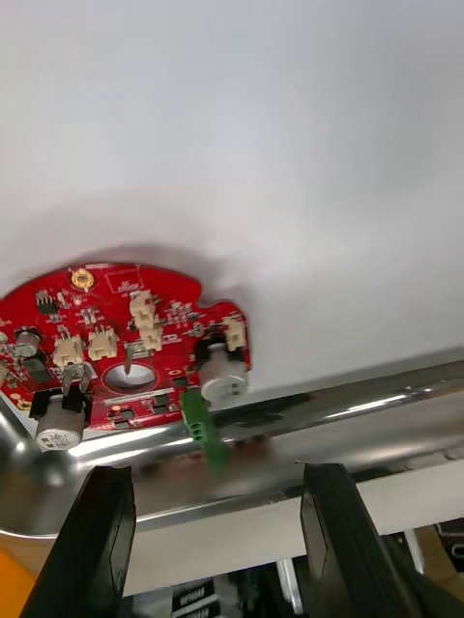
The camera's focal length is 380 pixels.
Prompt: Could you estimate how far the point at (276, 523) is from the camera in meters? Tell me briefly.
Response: Measured from the camera, the point at (276, 523) is 0.231 m away.

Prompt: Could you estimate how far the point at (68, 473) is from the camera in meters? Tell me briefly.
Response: Measured from the camera, the point at (68, 473) is 0.163 m away.

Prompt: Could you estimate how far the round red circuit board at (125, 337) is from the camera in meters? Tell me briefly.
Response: Measured from the camera, the round red circuit board at (125, 337) is 0.124 m away.

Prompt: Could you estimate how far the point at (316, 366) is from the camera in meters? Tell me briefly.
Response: Measured from the camera, the point at (316, 366) is 0.157 m away.

